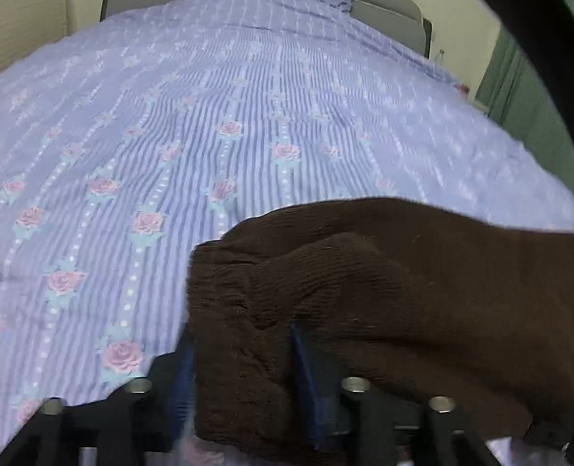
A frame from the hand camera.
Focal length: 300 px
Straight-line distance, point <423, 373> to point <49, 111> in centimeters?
45 centimeters
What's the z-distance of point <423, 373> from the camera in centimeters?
10 centimeters
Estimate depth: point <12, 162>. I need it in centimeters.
20 centimeters
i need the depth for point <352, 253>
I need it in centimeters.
12 centimeters
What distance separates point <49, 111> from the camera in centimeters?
27 centimeters
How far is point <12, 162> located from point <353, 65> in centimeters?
65 centimeters
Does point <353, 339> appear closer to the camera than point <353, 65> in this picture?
yes
